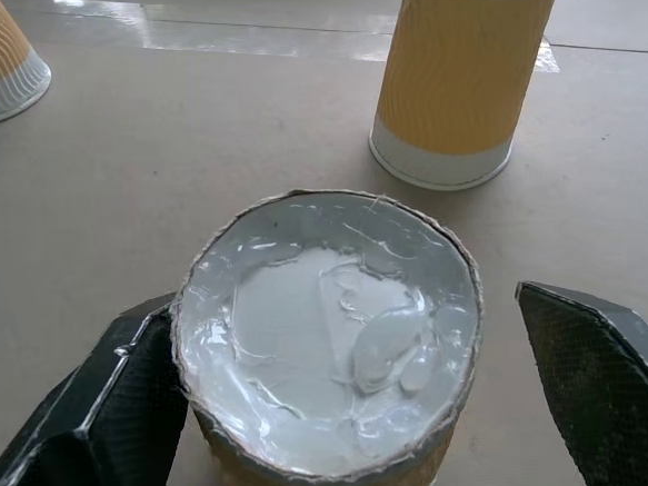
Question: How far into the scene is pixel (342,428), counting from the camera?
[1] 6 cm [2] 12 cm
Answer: 1

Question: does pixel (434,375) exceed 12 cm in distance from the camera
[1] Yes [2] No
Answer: 2

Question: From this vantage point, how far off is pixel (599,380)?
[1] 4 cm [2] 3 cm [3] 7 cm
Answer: 3

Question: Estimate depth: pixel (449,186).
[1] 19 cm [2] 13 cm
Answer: 1

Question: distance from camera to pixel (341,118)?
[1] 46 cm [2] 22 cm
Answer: 2

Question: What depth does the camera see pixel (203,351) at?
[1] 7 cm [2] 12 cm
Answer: 1

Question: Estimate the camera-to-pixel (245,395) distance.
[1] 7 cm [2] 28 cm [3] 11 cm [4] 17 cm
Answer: 1

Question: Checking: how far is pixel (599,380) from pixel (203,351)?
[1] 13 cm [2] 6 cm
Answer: 2

